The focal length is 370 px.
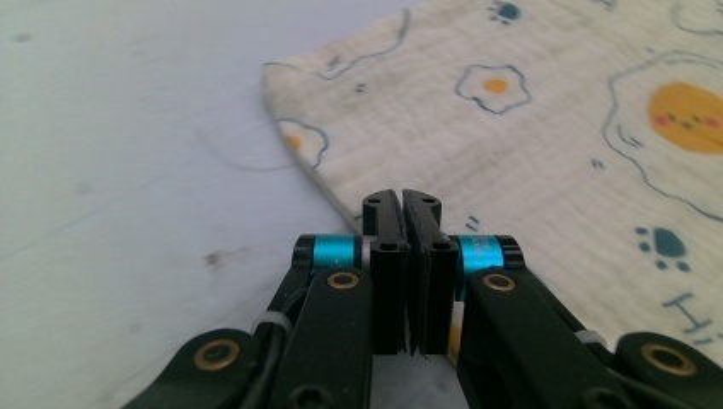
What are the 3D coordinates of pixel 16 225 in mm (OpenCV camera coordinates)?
(-115, 7, 122)

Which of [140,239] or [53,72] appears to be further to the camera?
[53,72]

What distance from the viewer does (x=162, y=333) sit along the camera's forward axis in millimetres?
105

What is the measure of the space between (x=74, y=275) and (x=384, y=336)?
0.10 m

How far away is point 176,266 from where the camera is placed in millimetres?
115

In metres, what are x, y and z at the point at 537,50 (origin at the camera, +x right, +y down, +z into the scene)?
(0.079, -0.069, 0.164)

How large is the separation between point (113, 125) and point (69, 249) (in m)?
0.05

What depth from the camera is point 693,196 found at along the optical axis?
126mm

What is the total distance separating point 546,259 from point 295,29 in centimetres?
14.5

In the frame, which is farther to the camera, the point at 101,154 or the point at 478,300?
the point at 101,154

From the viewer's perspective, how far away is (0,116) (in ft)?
0.48

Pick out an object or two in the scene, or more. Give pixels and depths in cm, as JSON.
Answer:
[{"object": "cloth", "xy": [527, 145], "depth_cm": 13.8}]

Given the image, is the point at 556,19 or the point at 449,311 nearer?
the point at 449,311

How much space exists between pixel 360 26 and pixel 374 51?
0.064 ft

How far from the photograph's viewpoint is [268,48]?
0.17m

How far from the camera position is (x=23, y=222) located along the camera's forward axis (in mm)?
123

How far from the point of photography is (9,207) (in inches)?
4.96

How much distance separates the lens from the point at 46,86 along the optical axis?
0.16m
